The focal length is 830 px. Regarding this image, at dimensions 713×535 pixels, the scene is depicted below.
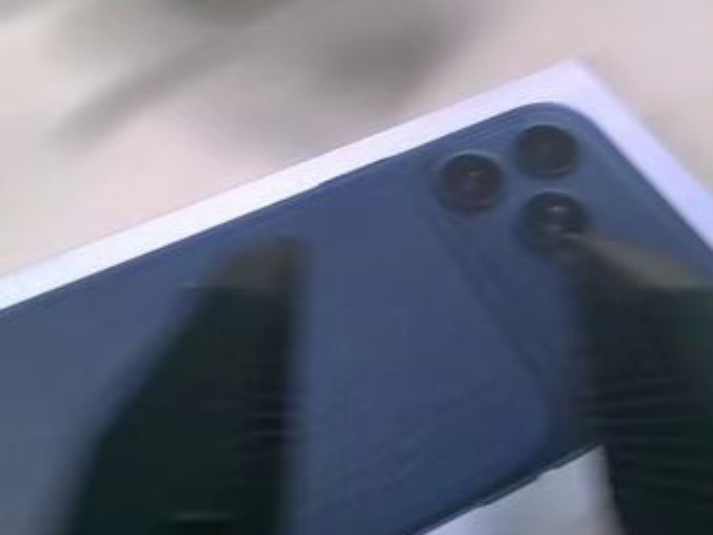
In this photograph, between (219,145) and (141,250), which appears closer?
(141,250)

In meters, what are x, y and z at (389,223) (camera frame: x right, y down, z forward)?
(0.006, -0.009, 0.163)

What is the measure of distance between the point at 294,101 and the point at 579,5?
0.293ft

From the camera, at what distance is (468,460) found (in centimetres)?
13.1

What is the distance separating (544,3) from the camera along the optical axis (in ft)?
0.79

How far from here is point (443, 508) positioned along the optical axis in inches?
5.02

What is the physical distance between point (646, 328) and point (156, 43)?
0.677ft

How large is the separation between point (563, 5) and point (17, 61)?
0.544ft

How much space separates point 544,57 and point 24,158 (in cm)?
14.6

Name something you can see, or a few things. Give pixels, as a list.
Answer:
- lid [328,334]

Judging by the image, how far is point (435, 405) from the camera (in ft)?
0.45

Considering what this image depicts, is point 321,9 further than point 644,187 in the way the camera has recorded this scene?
Yes

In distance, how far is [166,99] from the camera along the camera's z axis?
23.3 centimetres

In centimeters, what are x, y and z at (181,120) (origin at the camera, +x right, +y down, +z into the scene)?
(-4.8, -4.1, 22.7)

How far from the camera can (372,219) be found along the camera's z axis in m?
0.16

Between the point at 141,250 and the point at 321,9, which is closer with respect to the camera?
the point at 141,250

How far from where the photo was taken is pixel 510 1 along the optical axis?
24.2 centimetres

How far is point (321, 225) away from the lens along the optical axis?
164mm
